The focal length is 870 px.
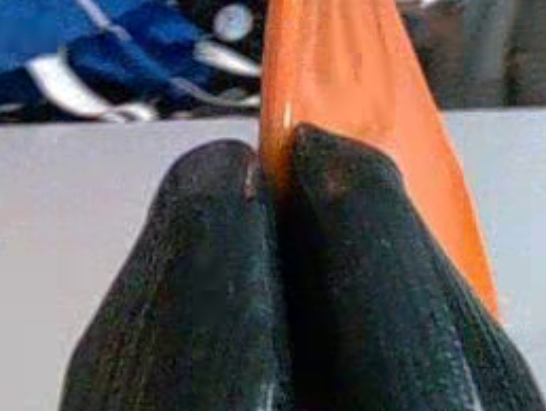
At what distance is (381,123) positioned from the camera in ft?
0.578

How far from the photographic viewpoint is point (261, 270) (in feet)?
0.232

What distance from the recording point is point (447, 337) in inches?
2.65

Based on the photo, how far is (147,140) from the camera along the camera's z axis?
81.7 cm

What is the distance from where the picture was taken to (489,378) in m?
0.067

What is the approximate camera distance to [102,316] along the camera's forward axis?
73 mm

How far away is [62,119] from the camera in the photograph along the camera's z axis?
0.901m

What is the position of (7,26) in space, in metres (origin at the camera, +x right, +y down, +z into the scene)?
(-0.281, -0.188, 0.884)

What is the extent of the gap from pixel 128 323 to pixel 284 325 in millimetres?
12

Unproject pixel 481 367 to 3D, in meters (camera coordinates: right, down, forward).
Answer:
(0.015, 0.012, 0.067)

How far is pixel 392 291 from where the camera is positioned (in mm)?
69

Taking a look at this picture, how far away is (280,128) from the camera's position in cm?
9.4

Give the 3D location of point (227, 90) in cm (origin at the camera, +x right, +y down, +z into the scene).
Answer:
(-5.3, -13.6, 100.8)
